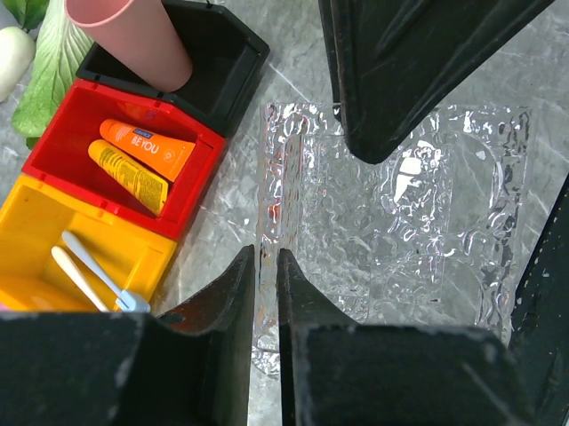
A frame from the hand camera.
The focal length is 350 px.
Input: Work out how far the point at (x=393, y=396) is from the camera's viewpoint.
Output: That's 30 millimetres.
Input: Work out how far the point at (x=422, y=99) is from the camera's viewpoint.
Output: That's 106 millimetres.
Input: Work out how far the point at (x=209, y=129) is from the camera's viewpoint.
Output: That's 366 millimetres.
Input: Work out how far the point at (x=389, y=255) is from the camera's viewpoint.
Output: That's 137 millimetres.
